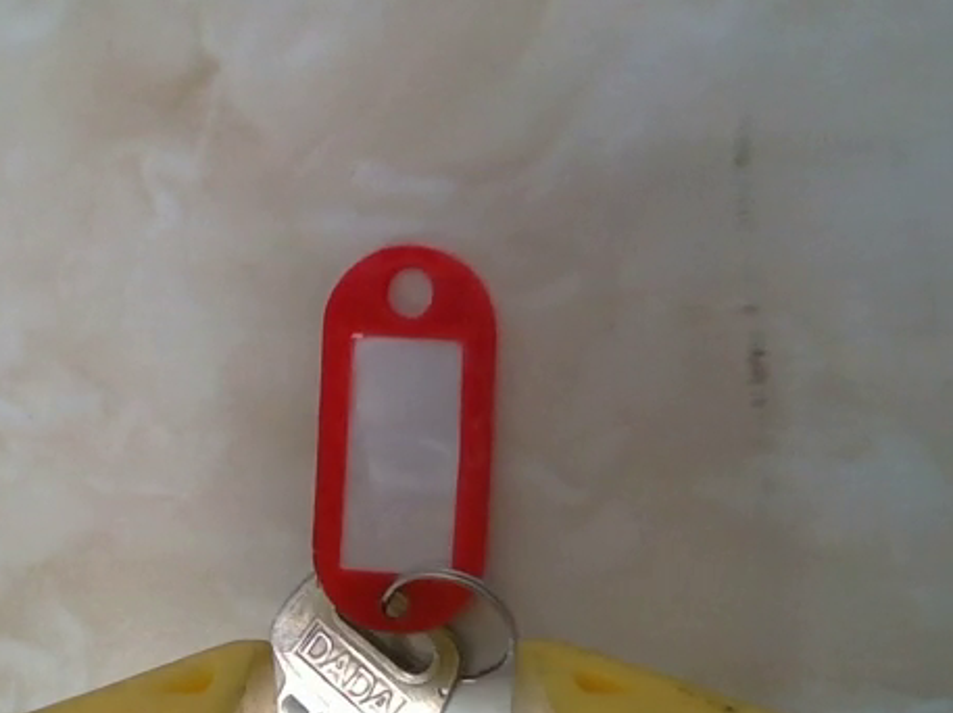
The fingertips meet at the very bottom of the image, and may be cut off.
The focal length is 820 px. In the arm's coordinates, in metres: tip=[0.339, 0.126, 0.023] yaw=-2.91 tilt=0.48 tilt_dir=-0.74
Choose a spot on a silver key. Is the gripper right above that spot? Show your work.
Silver key: at (357, 680)
Spot straight below the gripper: (422, 641)
Offset right in the picture ≈ -0.009 m
Offset up in the picture ≈ -0.008 m
Picture right, in the arm's axes = (cos(yaw), sin(yaw)) = (cos(-2.91), sin(-2.91)) = (-0.973, -0.230)
Picture up, in the arm's axes = (-sin(yaw), cos(yaw)) = (0.230, -0.973)
Move = offset right × picture right + offset up × picture up = -0.009 × (-0.973, -0.230) + (-0.008) × (0.230, -0.973) = (0.007, 0.010) m
Target = tip + move = (0.339, 0.126) + (0.007, 0.010) = (0.346, 0.136) m
Distance to move = √(0.007² + 0.010²) = 0.012 m
Lined up (within 0.02 m)? 0.012 < 0.02, so yes
